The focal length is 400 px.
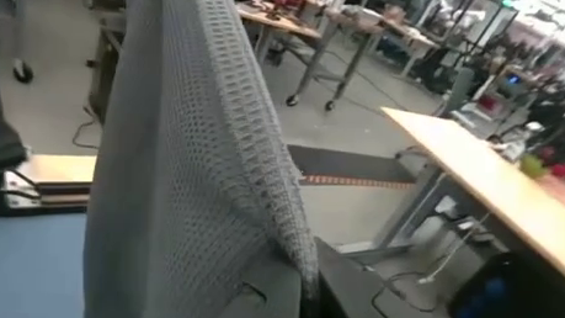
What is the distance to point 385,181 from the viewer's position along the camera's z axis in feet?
11.394

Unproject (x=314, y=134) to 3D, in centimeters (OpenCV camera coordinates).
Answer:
(28.2, -21.2, 364.0)

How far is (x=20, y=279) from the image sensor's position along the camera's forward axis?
1.985 feet

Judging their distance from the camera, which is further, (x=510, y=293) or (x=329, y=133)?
(x=329, y=133)

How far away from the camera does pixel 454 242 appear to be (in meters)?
2.896

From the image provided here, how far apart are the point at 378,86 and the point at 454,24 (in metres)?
1.157

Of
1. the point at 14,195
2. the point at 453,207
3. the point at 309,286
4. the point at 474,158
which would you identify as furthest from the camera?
the point at 453,207

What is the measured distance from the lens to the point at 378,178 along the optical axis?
3.461 metres

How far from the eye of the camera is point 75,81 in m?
2.860

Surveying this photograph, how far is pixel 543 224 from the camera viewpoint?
1727 mm

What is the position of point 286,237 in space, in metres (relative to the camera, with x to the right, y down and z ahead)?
(0.001, 0.018, 0.090)

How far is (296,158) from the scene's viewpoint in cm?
316.3

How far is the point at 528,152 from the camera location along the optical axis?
2.339 metres

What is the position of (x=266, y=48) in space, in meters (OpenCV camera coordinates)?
(-0.170, -1.115, 4.113)

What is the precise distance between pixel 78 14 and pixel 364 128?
311.1 cm

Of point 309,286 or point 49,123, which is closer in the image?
point 309,286

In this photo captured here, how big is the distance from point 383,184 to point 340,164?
0.411m

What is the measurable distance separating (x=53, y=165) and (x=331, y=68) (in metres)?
3.971

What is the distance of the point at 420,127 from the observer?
2162 mm

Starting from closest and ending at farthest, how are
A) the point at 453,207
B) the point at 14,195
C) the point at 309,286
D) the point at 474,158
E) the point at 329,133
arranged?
the point at 309,286 → the point at 14,195 → the point at 474,158 → the point at 453,207 → the point at 329,133

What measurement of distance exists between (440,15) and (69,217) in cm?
539.1

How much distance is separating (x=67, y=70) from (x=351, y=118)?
2.757 metres

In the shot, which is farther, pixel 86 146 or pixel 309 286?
pixel 86 146
